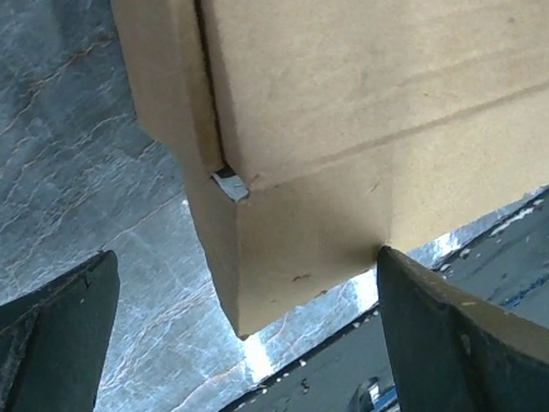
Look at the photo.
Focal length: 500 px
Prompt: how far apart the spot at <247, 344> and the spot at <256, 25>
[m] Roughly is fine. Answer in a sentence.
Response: It's about 0.15 m.

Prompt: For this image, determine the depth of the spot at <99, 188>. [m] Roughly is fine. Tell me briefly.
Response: Around 0.15 m.

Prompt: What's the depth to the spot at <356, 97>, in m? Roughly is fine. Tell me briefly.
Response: 0.11 m.

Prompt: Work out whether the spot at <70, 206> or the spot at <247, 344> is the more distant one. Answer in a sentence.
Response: The spot at <247, 344>, it's more distant.

